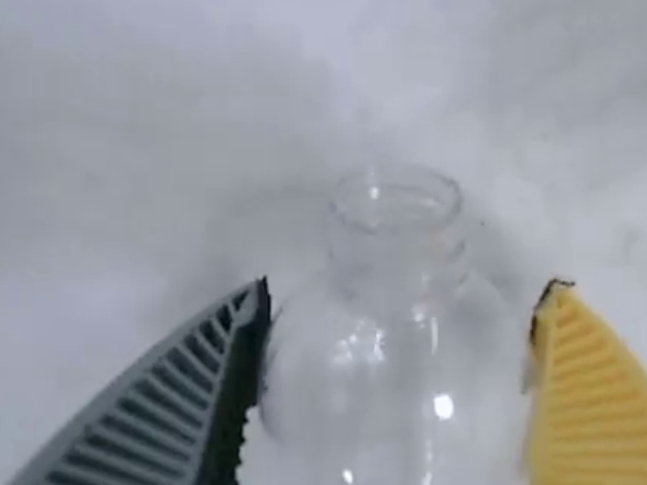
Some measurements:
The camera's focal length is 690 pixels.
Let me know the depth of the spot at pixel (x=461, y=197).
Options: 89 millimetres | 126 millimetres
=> 126 millimetres
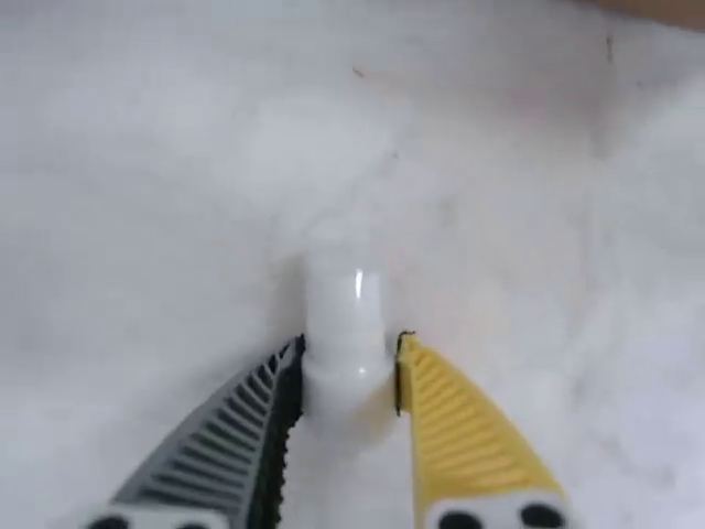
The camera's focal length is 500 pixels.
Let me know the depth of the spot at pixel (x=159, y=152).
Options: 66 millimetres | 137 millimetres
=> 137 millimetres
